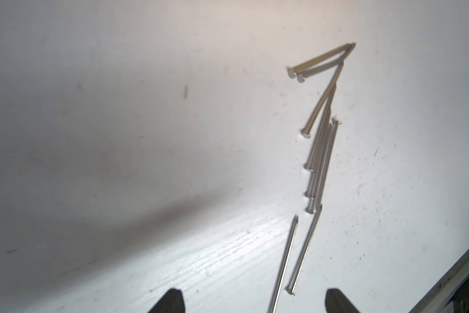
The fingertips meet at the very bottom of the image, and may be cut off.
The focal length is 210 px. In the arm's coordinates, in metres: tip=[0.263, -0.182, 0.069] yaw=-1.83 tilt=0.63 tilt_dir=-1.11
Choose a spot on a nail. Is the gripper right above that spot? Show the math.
Nail: pixel (295, 224)
Where the gripper would land: (215, 250)
Offset right in the picture ≈ 0.066 m
Offset up in the picture ≈ 0.008 m
Picture right, in the arm's axes = (cos(yaw), sin(yaw)) = (cos(-1.83), sin(-1.83)) = (-0.256, -0.967)
Picture up, in the arm's axes = (-sin(yaw), cos(yaw)) = (0.967, -0.256)
Move = offset right × picture right + offset up × picture up = 0.066 × (-0.256, -0.967) + 0.008 × (0.967, -0.256) = (-0.009, -0.066) m
New position = tip + move = (0.263, -0.182) + (-0.009, -0.066) = (0.254, -0.248) m
Distance to move = √((-0.009)² + (-0.066)²) = 0.067 m
Lined up (within 0.02 m)? 0.067 ≥ 0.02, so no
